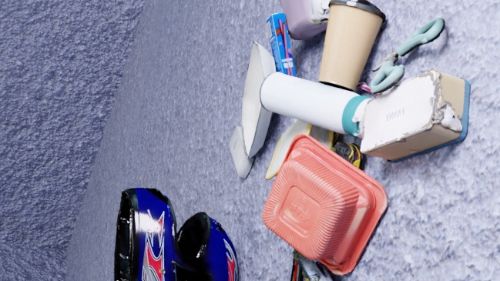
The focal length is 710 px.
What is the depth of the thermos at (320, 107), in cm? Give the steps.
Edge pixels: (260, 88), (361, 115)
Actual span parallel to the image plane ≈ 16.2 cm
Apparent span = √((361 − 260)² + (115 − 88)²) = 105 px
Distance from the camera = focal length × actual span / apparent span = 710 × 16.2 / 105 = 109.5 cm
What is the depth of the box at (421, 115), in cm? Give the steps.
Edge pixels: (359, 137), (469, 104)
Actual span parallel to the image plane ≈ 15.3 cm
Apparent span = √((469 − 359)² + (137 − 104)²) = 115 px
Distance from the camera = focal length × actual span / apparent span = 710 × 15.3 / 115 = 94.5 cm
